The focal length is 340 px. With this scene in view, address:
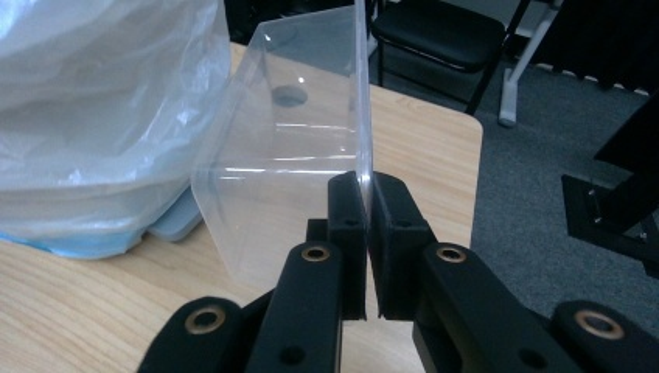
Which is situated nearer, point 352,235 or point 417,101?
point 352,235

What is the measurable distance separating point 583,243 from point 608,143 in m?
0.329

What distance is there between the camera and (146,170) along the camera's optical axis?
20.0cm

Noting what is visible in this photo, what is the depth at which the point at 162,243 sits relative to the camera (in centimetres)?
28.3

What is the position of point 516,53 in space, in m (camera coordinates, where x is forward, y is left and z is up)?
(1.713, -0.959, 0.676)

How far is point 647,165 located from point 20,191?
141.9cm

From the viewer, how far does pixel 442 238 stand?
31.6 centimetres

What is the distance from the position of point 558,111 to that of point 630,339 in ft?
6.257

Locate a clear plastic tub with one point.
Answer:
(288, 148)

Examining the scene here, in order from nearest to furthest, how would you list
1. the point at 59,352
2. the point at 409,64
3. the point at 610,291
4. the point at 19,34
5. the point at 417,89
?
the point at 19,34 < the point at 59,352 < the point at 610,291 < the point at 417,89 < the point at 409,64

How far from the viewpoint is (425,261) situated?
0.070m

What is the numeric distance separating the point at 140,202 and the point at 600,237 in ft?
4.419

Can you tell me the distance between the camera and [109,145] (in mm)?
186

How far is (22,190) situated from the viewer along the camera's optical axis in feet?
0.555

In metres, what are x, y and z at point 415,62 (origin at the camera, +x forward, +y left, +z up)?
(1.691, -0.436, 0.618)

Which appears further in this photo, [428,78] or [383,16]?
[428,78]

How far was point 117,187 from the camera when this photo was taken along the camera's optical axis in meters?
0.195

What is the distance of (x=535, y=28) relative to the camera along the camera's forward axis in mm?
1506
